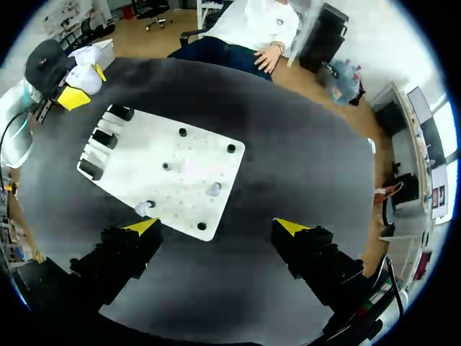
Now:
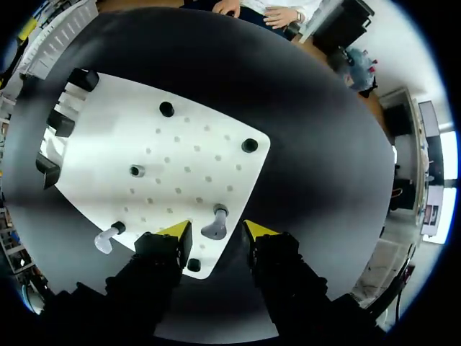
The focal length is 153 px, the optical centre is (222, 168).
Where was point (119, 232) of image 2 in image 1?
[151, 205]
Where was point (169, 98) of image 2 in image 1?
[183, 125]
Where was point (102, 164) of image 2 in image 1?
[141, 165]
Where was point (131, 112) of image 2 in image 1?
[160, 134]
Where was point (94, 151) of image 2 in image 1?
[134, 157]
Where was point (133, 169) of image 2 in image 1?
[164, 165]
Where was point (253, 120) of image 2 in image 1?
[234, 135]
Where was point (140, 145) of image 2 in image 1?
[167, 152]
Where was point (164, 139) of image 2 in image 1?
[182, 149]
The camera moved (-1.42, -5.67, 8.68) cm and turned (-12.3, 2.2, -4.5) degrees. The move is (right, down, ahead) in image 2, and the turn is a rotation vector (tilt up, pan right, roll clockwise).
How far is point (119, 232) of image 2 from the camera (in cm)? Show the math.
In image 1: (151, 205)
Lens distortion: too large to triangulate
Depth: about 10.8 cm
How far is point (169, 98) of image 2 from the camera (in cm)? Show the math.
In image 1: (183, 125)
Lens distortion: too large to triangulate
Depth: about 12.9 cm
